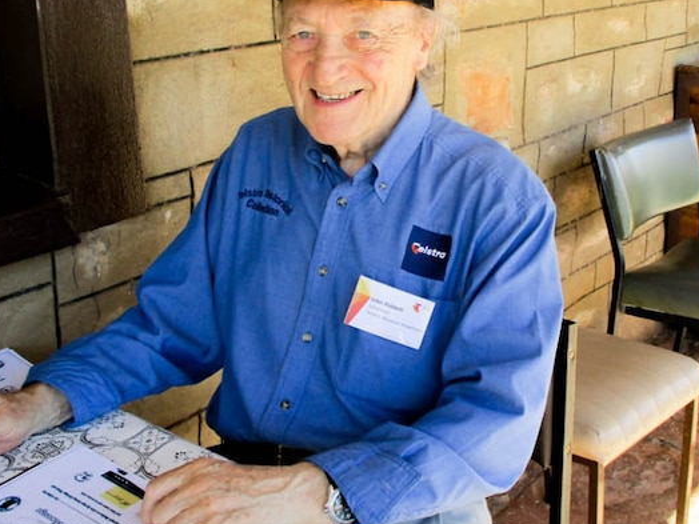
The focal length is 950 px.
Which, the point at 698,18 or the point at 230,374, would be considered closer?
the point at 230,374

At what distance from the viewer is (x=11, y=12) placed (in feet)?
5.38

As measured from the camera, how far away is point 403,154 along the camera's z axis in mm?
1500

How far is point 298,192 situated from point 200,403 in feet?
2.78

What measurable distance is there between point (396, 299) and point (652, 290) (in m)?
1.71

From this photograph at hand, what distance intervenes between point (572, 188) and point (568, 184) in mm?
40

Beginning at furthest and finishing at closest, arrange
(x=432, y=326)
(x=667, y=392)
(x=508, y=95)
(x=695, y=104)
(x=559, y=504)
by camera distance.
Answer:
(x=695, y=104), (x=508, y=95), (x=667, y=392), (x=559, y=504), (x=432, y=326)

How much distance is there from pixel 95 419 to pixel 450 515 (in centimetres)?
55

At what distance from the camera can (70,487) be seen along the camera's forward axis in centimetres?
124

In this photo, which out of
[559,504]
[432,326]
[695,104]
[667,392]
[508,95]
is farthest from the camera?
[695,104]

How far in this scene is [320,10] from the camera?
1430 mm

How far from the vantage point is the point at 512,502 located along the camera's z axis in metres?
2.82

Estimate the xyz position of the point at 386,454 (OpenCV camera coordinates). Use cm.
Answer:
(5, 25, 126)

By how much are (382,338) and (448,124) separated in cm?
38

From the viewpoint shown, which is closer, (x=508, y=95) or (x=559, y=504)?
(x=559, y=504)

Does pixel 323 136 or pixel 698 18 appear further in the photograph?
pixel 698 18

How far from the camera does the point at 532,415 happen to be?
1331 millimetres

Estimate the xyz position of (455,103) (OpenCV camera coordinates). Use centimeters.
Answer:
(31, -46, 274)

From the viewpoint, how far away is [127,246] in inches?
77.1

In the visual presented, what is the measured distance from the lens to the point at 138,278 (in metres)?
2.00

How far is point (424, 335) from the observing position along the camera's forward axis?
1.42 meters

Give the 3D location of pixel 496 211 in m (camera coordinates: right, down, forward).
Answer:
(0.22, -0.08, 1.41)

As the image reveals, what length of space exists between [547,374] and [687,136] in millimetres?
2102
